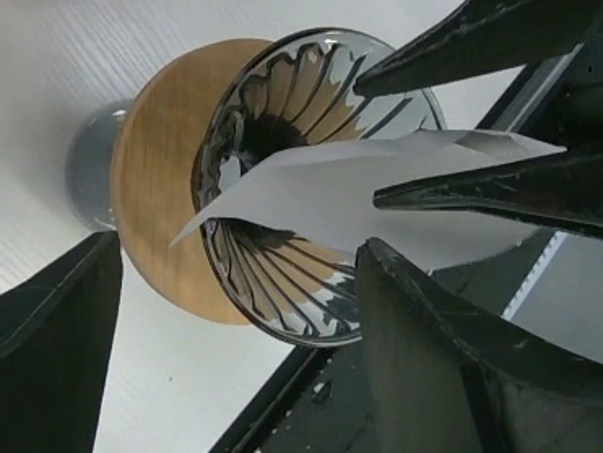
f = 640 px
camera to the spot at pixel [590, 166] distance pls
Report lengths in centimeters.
14.0 cm
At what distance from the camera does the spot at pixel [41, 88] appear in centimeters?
34.0 cm
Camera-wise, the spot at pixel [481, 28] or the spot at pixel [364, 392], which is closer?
The spot at pixel [481, 28]
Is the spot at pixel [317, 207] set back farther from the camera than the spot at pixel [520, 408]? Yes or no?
Yes
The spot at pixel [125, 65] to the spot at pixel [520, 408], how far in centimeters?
34.6 cm
